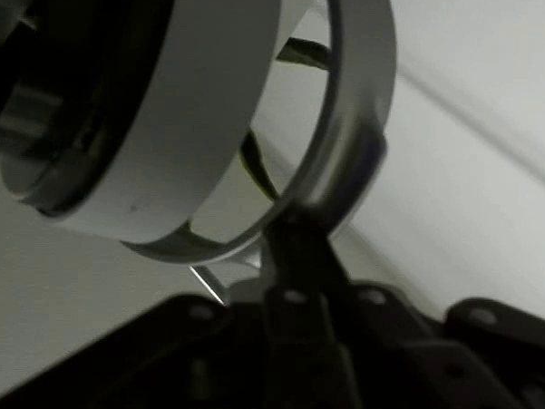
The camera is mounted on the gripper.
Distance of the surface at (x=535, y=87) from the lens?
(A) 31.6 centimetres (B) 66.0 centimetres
(B)
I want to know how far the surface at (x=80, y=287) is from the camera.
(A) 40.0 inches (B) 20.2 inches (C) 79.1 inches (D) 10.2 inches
(A)
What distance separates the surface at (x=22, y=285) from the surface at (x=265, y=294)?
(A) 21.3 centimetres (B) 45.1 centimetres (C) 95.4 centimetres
(C)
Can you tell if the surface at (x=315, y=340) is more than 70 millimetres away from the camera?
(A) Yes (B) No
(A)
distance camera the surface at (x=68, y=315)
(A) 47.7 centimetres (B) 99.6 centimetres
(B)
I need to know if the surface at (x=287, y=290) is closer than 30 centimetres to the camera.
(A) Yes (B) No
(A)
